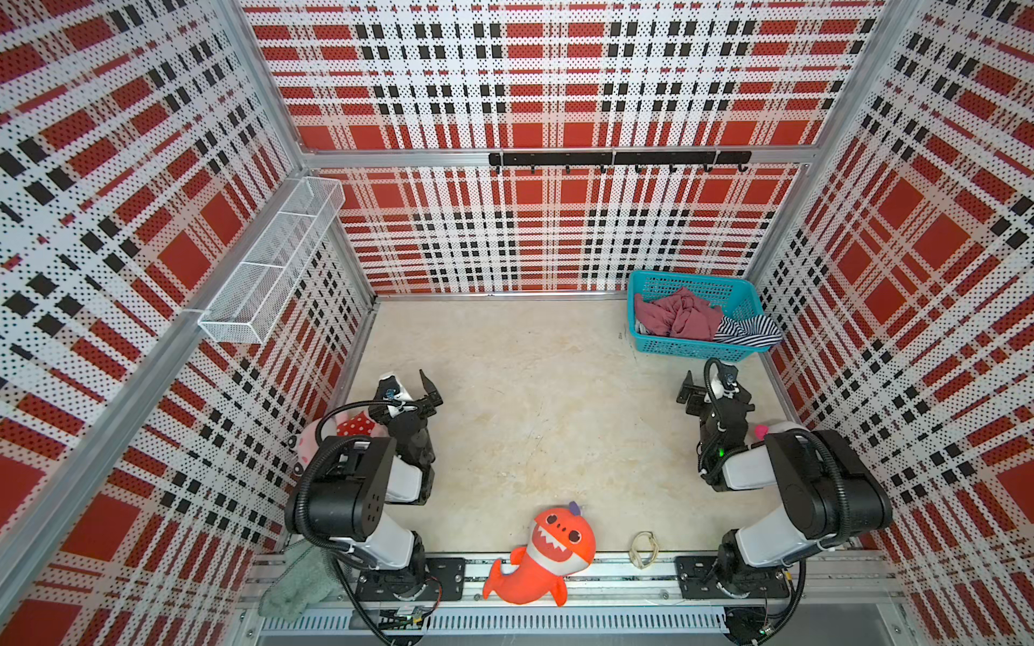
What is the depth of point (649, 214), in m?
1.075
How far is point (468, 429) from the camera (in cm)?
96.7
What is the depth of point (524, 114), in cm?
85.9
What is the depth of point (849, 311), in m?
0.853
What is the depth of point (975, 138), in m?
0.605
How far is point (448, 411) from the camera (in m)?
0.980
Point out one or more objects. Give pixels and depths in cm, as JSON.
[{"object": "clear plastic ring loop", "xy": [645, 532], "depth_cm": 79.7}, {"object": "white wire mesh shelf", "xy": [246, 310], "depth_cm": 69.8}, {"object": "red shark plush toy", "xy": [565, 532], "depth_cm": 72.2}]
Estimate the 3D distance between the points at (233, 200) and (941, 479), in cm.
133.9
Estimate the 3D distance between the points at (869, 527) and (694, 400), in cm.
39.9
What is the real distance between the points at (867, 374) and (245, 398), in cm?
123.7
